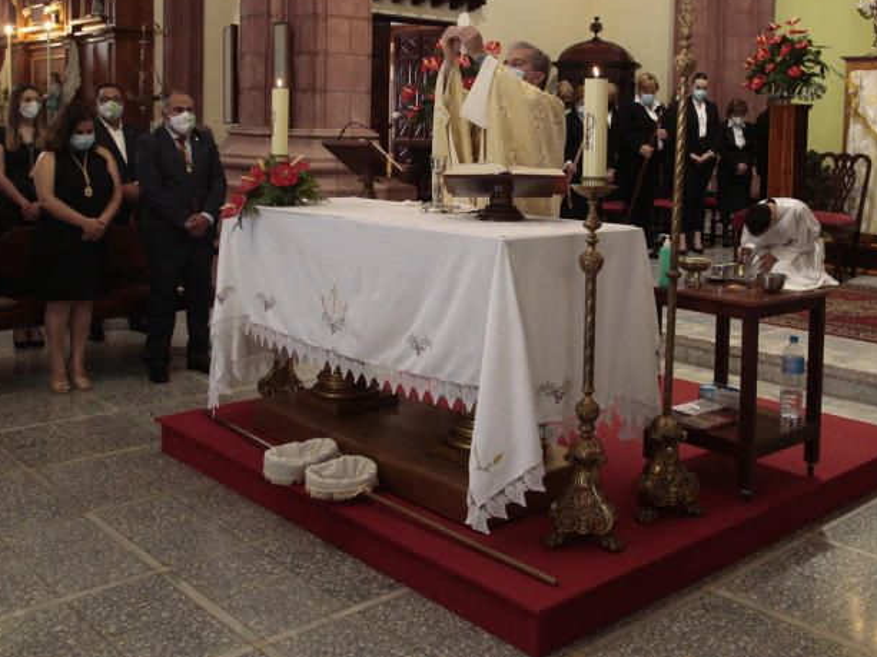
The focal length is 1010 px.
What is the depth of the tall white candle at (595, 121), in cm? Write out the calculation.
Edges: (596, 70), (594, 186)
Physical size: about 37.1 cm
Apparent size = sqrt((596 - 594)^2 + (186 - 70)^2) = 116 px
Depth = focal length * physical size / apparent size = 1010 * 37.1 / 116 = 323.0 cm
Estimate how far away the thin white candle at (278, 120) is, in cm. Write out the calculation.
Edges: (279, 82), (279, 157)
Physical size: about 34.2 cm
Apparent size = 157 - 82 = 75 px
Depth = focal length * physical size / apparent size = 1010 * 34.2 / 75 = 460.6 cm
